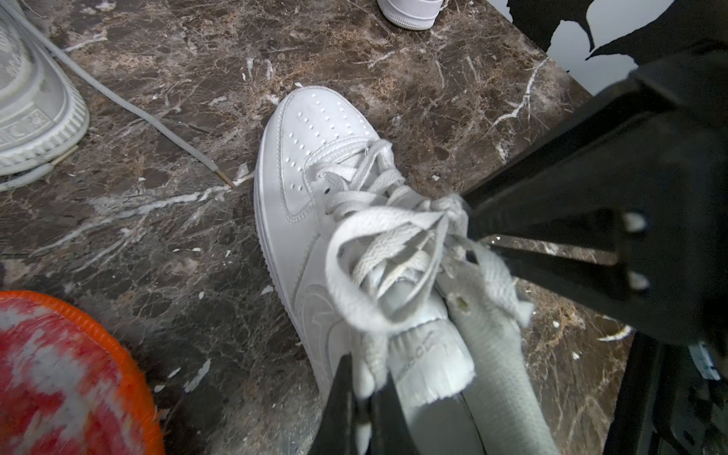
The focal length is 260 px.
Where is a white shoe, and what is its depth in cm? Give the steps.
Pixel: (413, 14)
Edge pixels: (384, 15), (437, 15)
Size in pixels = 437 - 384 = 53 px
Actual size ≈ 6.4 cm
Depth = focal length × actual size / size in pixels = 260 × 6.4 / 53 = 31.4 cm
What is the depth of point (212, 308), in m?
0.17
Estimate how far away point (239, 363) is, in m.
0.16
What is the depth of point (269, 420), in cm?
15.2
